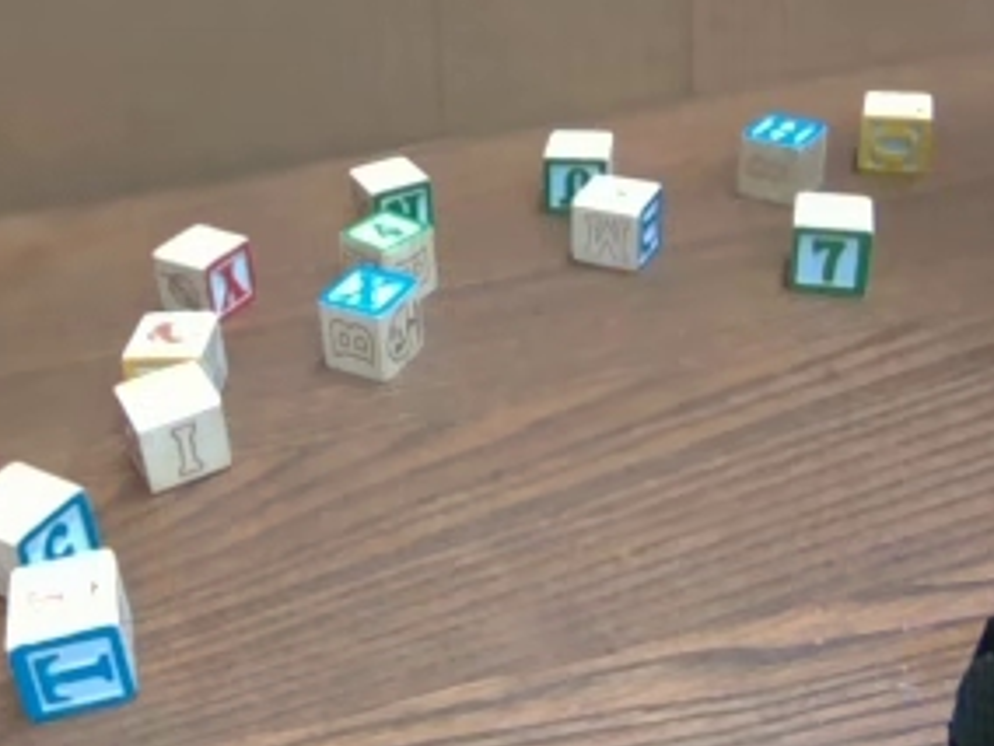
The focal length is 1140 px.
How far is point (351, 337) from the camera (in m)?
0.437
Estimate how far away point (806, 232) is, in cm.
45.5
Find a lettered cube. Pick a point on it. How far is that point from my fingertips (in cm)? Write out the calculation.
Where the fingertips would meet: pixel (335, 678), depth ≈ 9.5 cm
Lettered cube: pixel (75, 677), depth ≈ 30.6 cm
Ahead = object depth - fingertip depth = 30.6 - 9.5 = 21.1 cm
Right of the fingertips ≈ -7.2 cm
Down from the fingertips ≈ 7.5 cm
Total distance = sqrt(ahead^2 + right^2 + down^2) = sqrt(21.1^2 + (-7.2)^2 + 7.5^2) = 23.5 cm
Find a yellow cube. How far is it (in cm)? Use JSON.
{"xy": [897, 113], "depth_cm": 53.9}
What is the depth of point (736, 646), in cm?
31.0
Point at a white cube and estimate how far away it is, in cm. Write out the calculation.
Position in the image: (176, 415)
Edges: (159, 374), (193, 477)
Size in pixels = sqrt((193 - 159)^2 + (477 - 374)^2) = 108 px
True size ≈ 3.7 cm
Distance from the camera = focal length * true size / size in pixels = 1140 * 3.7 / 108 = 39.1 cm
